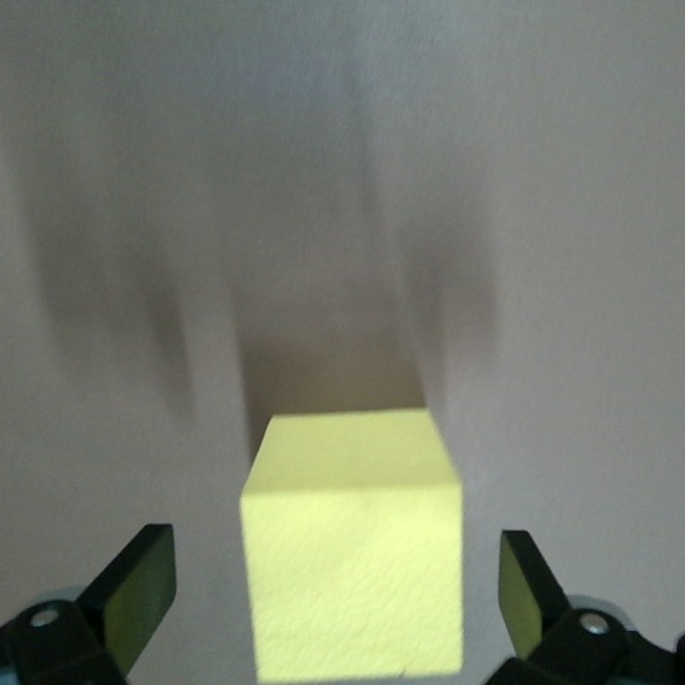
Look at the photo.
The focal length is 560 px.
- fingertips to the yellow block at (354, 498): 3 centimeters.
